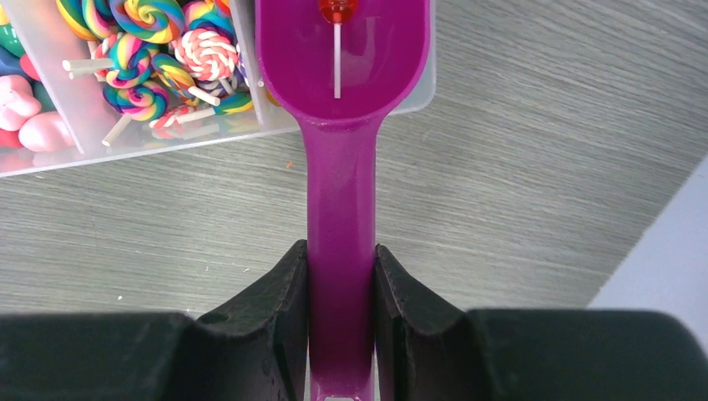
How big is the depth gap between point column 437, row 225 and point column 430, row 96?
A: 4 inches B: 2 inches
A: 4 inches

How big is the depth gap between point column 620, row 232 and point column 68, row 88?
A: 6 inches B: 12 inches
A: 6 inches

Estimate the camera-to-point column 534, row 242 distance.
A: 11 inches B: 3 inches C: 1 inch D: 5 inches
A: 11 inches

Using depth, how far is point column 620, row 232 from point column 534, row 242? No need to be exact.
3 inches

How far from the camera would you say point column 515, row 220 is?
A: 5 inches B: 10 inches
B: 10 inches

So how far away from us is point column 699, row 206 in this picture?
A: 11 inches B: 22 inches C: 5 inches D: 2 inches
A: 11 inches

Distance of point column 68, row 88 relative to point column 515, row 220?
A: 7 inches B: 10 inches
B: 10 inches

